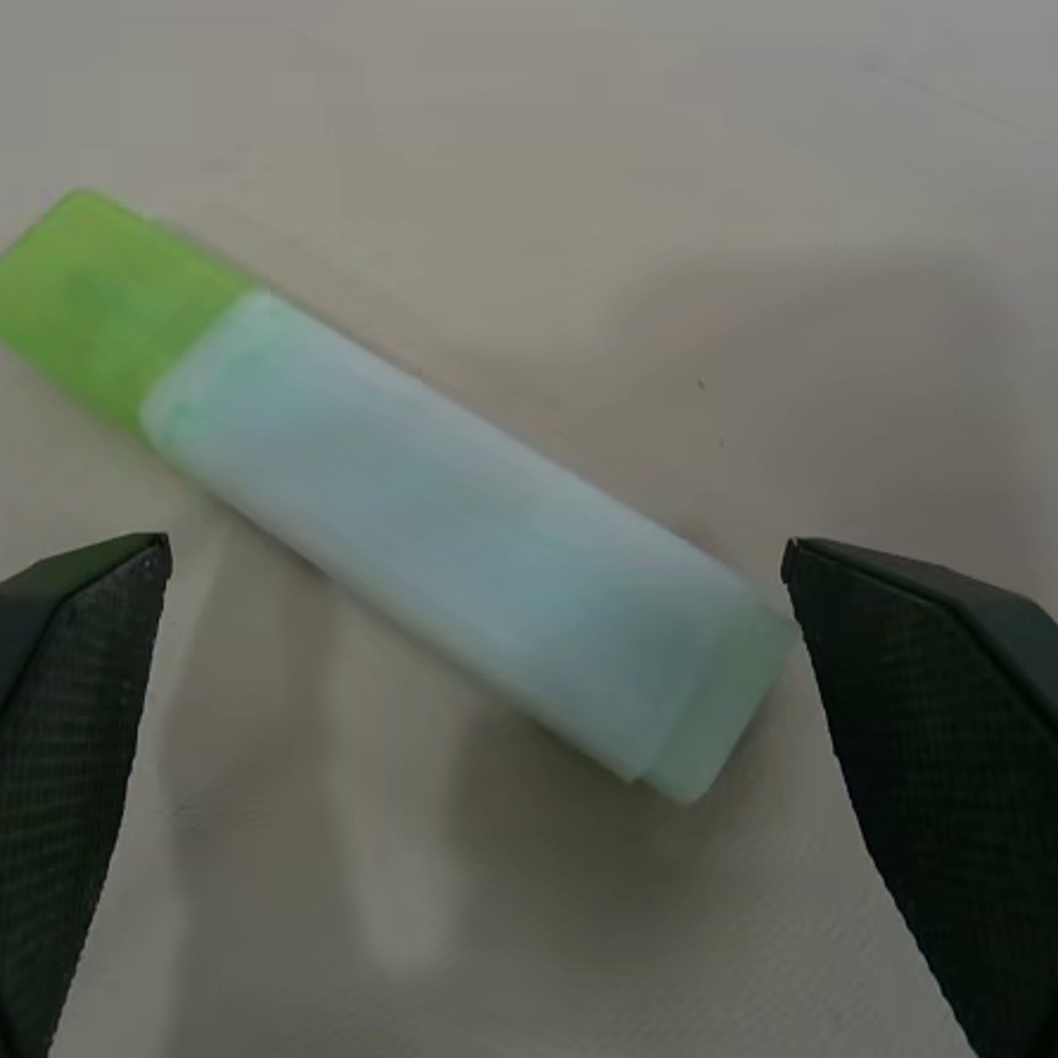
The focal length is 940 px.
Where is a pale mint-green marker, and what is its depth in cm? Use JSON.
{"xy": [447, 542], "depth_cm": 10.2}
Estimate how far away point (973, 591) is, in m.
0.075
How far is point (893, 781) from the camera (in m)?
0.079
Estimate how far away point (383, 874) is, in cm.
10.0
